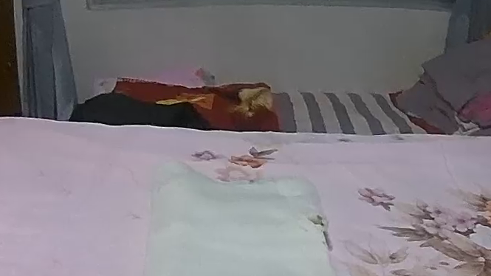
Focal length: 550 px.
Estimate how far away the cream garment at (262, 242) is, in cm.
55.0
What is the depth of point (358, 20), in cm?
218.4
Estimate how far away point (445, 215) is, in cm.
65.6
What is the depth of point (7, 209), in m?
0.62
